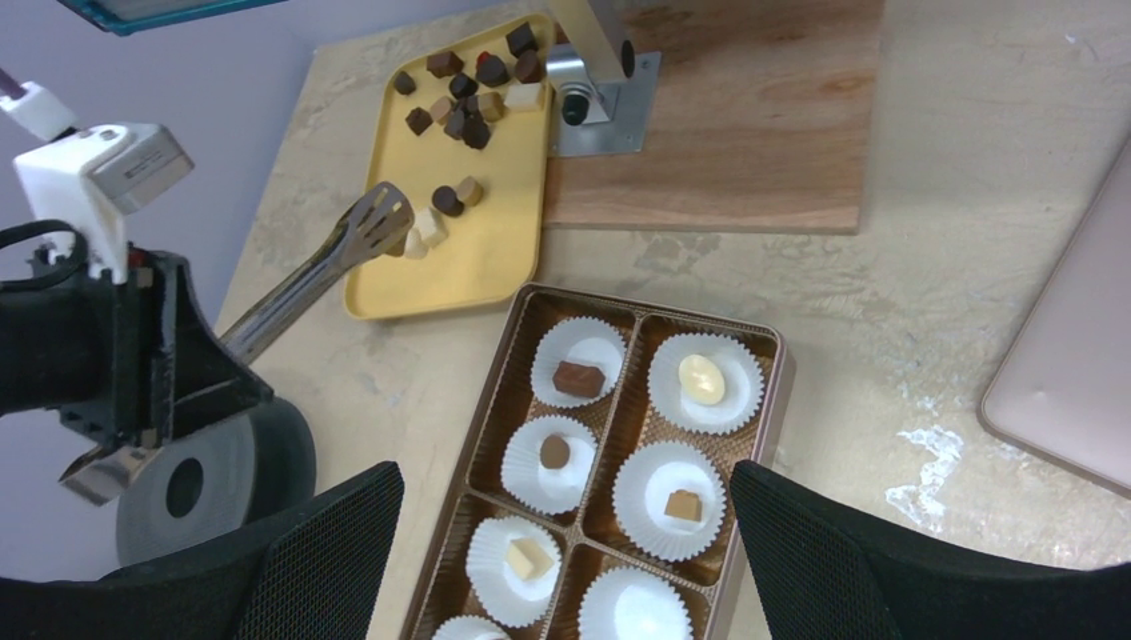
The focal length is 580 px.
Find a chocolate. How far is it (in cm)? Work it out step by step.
Position in the image: (579, 380)
Opposite edges: (554, 375), (603, 385)
Span in the image = sqrt((603 - 554)**2 + (385 - 375)**2) = 50 px
True span ~ 3.8 cm
Depth = focal length * true span / span in the image = 580 * 3.8 / 50 = 44.1 cm
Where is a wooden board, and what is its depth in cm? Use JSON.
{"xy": [747, 166], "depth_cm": 43.7}
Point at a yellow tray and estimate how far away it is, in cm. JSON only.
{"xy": [472, 272], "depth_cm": 52.1}
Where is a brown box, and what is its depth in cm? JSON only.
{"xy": [622, 419], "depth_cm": 39.8}
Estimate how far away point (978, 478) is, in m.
0.33
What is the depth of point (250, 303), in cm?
68.9
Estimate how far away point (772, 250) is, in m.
0.42
